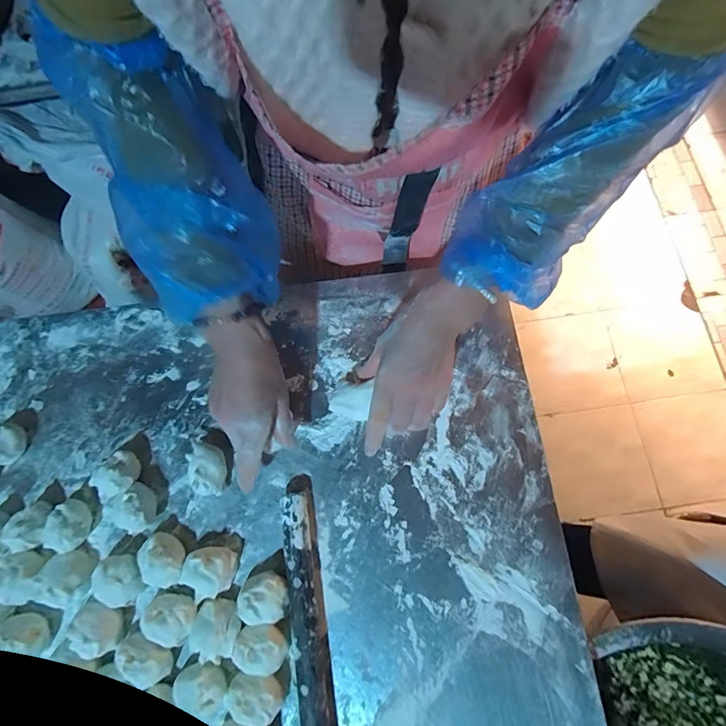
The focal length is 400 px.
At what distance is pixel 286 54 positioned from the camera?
0.22 metres

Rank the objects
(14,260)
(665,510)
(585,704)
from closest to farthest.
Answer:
(585,704) → (14,260) → (665,510)

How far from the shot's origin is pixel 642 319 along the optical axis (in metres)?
1.26

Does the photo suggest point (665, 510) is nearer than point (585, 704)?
No

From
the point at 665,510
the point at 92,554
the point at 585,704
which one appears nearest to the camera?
the point at 585,704

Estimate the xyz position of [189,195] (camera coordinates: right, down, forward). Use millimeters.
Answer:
(-137, -131, 318)

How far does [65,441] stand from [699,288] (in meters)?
1.66

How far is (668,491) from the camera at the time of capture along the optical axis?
113.2cm

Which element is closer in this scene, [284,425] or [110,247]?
[284,425]

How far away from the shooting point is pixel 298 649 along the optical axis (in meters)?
0.39

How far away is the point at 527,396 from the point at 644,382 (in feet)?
3.24

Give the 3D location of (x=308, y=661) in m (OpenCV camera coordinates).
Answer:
(-0.051, 0.281, 0.380)

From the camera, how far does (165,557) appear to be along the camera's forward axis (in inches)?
15.94

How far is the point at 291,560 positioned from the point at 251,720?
13.4 cm

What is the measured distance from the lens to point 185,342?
499 millimetres

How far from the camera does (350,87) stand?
0.24 meters

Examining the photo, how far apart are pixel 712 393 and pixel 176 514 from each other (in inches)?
59.63

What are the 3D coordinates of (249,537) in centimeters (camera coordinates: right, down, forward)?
(-12.3, 18.8, 43.6)

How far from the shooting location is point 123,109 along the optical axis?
0.907 ft

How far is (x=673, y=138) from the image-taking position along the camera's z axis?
11.22 inches

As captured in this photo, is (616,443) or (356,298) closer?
(356,298)

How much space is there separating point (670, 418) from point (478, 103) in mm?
1387

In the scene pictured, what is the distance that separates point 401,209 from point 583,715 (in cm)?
53.3
